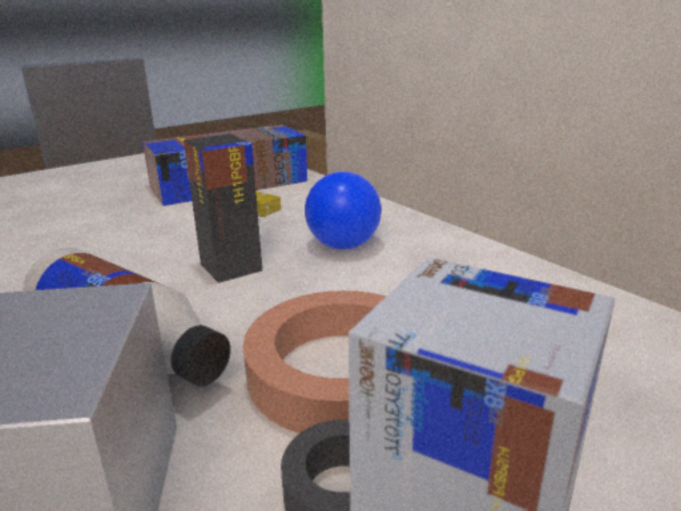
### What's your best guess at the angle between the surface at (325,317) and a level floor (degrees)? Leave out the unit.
90

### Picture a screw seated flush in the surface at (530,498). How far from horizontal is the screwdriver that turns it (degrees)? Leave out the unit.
0

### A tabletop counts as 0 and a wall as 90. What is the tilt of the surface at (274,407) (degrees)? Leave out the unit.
90

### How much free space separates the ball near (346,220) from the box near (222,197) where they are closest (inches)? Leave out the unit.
1.9

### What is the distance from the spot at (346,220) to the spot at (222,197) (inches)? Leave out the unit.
4.0

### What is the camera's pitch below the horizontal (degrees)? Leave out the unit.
25

